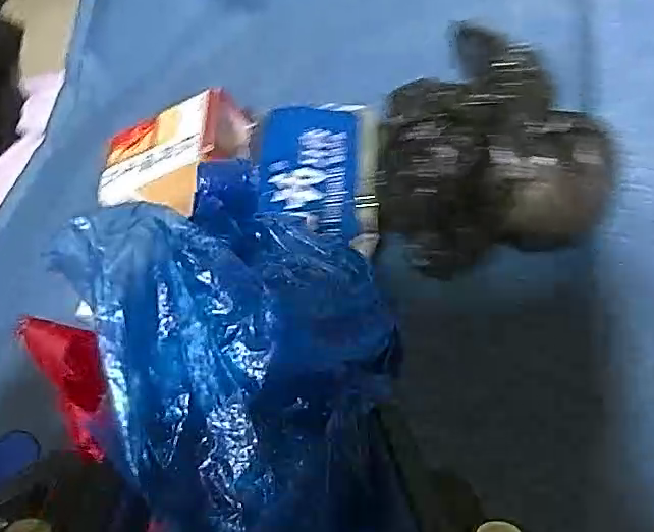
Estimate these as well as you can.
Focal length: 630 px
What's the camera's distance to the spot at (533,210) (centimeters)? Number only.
18.2

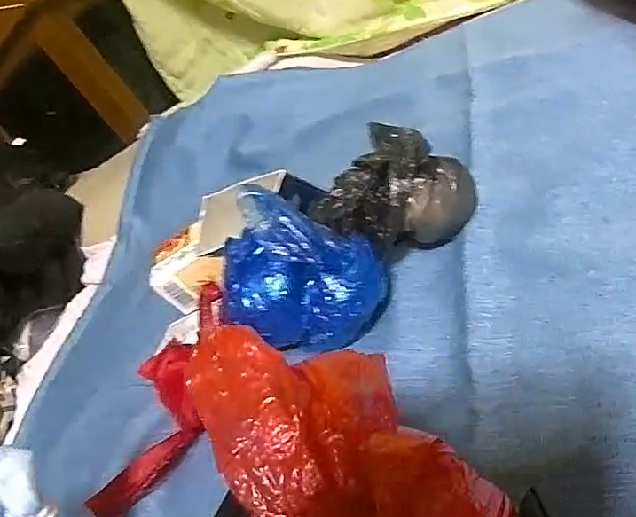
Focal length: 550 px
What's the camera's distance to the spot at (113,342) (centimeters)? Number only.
51.0

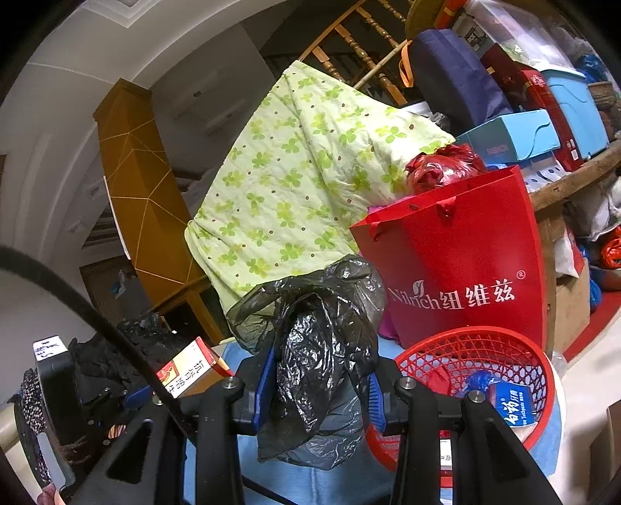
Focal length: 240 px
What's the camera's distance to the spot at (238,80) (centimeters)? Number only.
216.7

